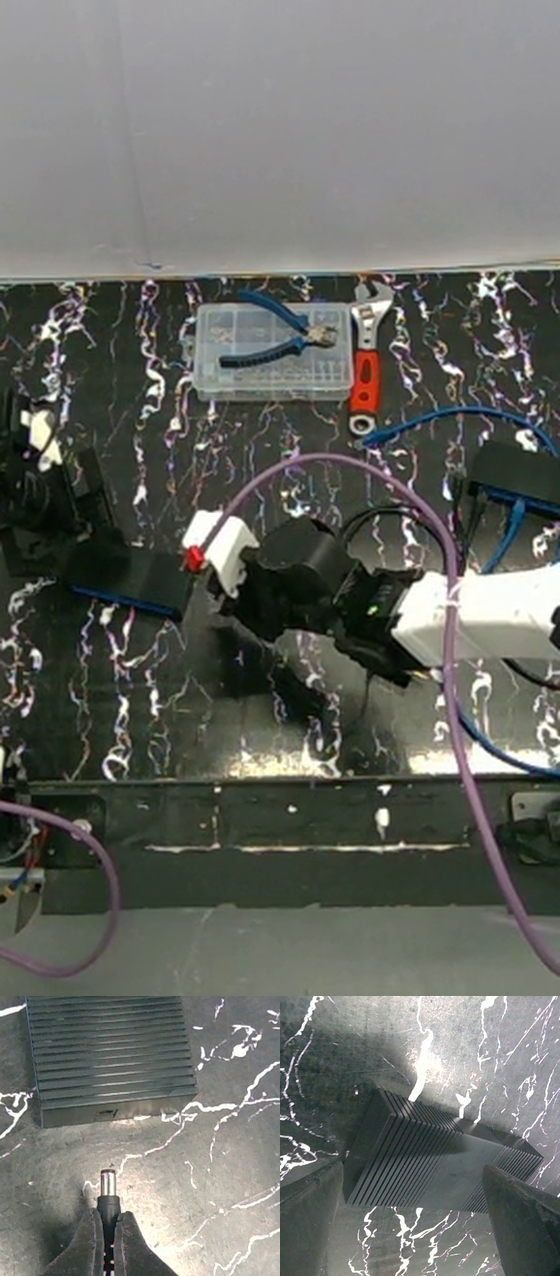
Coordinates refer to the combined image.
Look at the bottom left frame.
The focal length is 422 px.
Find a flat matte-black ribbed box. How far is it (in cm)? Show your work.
Location: (112, 1046)
Edges: (28, 1030), (182, 1010)
Apparent span = √((182 - 28)² + (1030 - 1010)²) = 155 px
Actual span ≈ 6.5 cm
Distance from the camera = focal length · actual span / apparent span = 422 · 6.5 / 155 = 17.7 cm
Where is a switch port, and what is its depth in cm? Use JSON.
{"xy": [106, 1113], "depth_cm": 18.3}
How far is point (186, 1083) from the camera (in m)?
0.17
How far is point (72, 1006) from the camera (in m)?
0.17
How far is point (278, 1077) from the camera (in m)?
0.21
